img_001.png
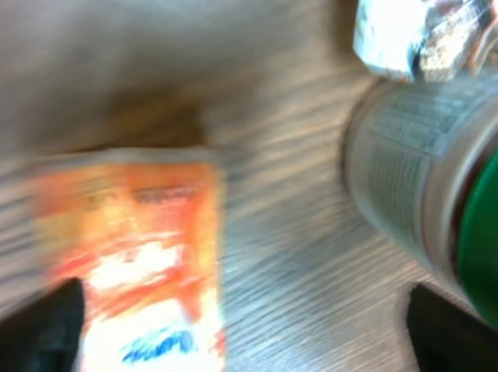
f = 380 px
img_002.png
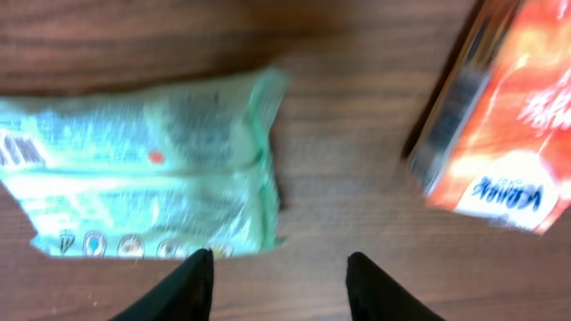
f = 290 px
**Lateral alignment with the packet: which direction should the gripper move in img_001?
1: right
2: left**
2

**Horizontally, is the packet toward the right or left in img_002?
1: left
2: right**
1

